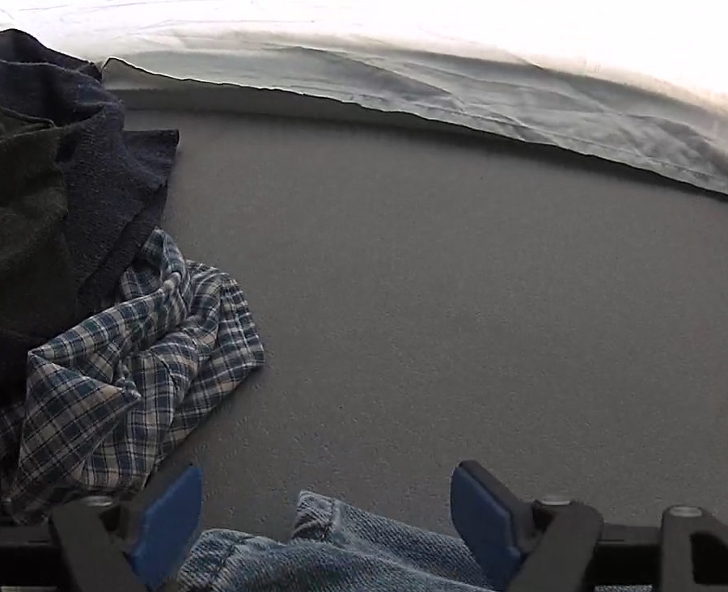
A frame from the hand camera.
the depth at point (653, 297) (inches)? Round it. The camera is 12 inches from point (653, 297).
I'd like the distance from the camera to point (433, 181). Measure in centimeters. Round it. Around 36 centimeters.
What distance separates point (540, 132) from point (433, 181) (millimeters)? I get 83 millimeters.
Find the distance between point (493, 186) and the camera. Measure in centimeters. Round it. About 36 centimeters from the camera.
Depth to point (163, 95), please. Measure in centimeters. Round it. Roughly 44 centimeters from the viewpoint.
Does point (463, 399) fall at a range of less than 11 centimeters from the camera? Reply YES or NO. NO.
